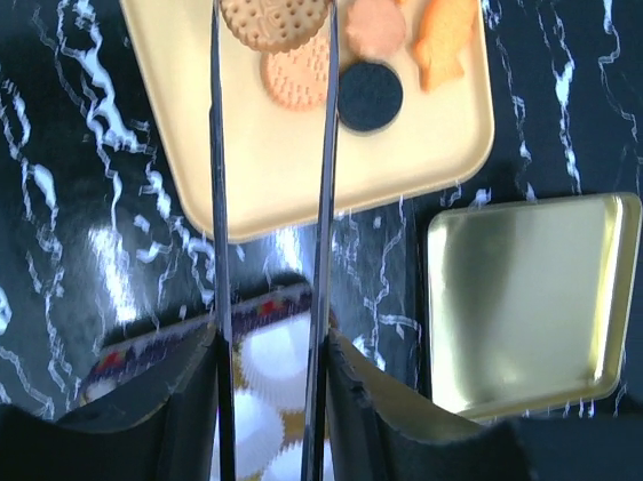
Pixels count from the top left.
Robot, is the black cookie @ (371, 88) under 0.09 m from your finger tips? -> No
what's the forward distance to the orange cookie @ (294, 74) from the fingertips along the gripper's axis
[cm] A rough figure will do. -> 20 cm
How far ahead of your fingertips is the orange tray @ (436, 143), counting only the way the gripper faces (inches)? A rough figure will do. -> 8 in
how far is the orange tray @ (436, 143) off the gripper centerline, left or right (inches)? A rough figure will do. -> Right 4 in
